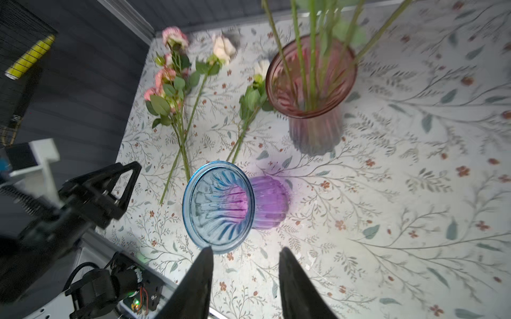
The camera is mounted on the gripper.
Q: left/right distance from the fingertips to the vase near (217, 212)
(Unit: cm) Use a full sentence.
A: The sideways correction needed to align the end effector with the vase near (217, 212) is 3.6 cm left.
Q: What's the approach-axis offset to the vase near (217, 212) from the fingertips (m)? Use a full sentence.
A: The fingertips would come level with the vase near (217, 212) after a forward move of 0.120 m.
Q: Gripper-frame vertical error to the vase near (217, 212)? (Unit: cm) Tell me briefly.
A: Go 8.2 cm down.
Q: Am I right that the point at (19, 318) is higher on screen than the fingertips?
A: No.
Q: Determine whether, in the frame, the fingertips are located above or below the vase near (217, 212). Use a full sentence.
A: The fingertips appear below the vase near (217, 212) in the frame.
